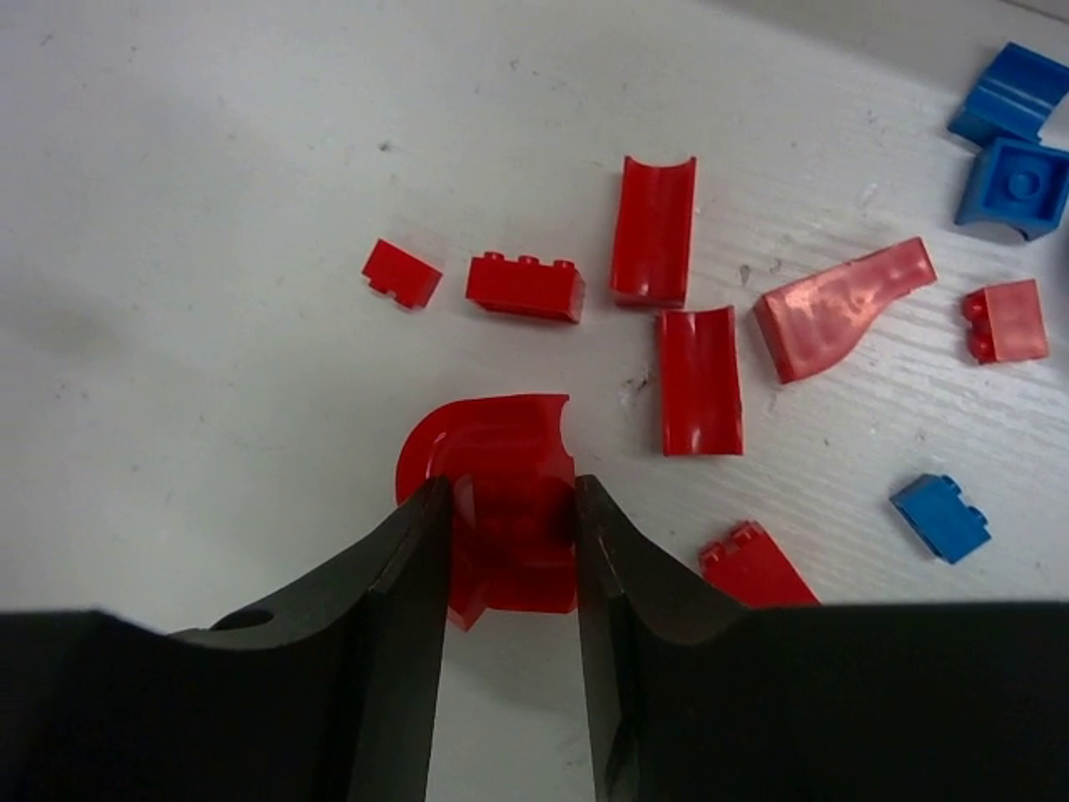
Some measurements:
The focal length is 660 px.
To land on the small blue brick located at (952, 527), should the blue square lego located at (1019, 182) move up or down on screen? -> down
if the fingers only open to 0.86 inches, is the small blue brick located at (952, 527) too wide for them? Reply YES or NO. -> NO
